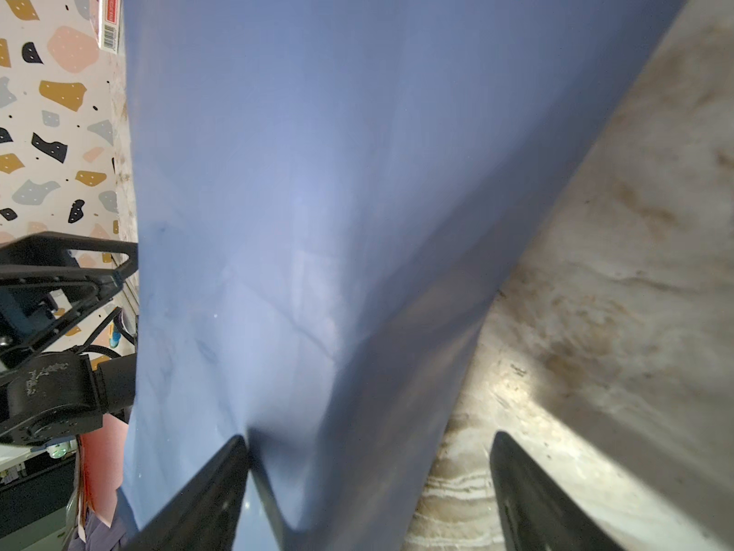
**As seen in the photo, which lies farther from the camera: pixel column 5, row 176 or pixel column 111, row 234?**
pixel column 111, row 234

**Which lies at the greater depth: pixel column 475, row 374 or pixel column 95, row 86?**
pixel column 95, row 86

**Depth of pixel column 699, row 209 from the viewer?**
75 mm

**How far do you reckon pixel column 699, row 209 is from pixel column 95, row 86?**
737 mm

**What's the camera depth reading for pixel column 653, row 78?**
78 mm

